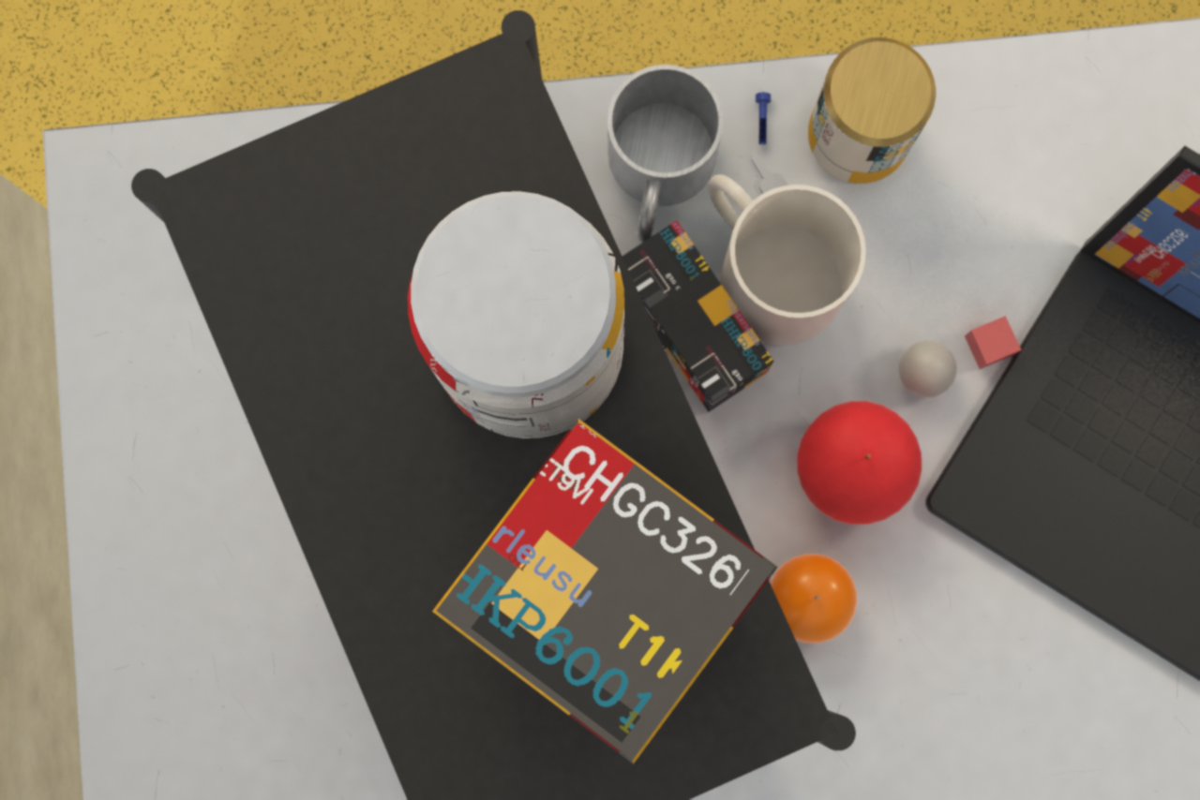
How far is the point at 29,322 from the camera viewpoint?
59.27 inches

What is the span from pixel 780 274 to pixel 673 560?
2.582 ft

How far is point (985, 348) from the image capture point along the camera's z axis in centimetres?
127.5

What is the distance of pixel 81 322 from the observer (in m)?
1.309

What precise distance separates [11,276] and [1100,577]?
2.841 feet

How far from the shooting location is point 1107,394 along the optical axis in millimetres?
1283

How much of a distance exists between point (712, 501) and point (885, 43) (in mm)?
568

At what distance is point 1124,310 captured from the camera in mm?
1291

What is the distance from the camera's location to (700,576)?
536 millimetres

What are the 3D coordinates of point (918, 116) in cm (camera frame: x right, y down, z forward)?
(20.9, -18.6, 120.9)

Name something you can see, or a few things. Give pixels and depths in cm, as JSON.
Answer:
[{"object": "ball", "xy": [927, 368], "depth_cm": 126.0}, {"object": "box", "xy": [605, 590], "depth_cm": 53.6}]

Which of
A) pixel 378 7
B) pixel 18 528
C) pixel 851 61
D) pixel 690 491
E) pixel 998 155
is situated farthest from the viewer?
pixel 378 7

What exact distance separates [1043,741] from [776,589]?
0.217 metres

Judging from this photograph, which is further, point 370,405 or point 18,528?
point 18,528

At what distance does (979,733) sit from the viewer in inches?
49.90

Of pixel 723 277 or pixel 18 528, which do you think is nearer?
pixel 723 277

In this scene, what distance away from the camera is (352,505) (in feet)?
2.432

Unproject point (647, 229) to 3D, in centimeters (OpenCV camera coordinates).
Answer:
(3.2, -11.5, 125.0)
